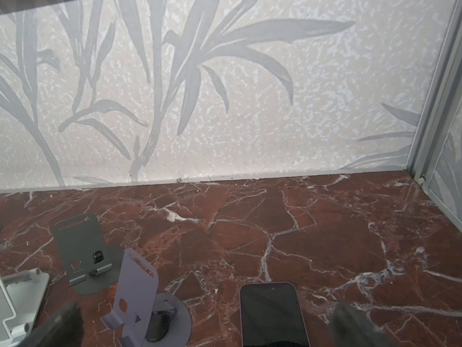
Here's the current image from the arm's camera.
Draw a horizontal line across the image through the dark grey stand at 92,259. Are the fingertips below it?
Yes.
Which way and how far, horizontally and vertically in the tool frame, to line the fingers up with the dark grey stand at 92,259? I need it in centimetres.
Move the gripper 15.9 centimetres to the left and 17.2 centimetres down.
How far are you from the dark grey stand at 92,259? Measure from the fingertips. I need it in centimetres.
That's about 30.7 centimetres.
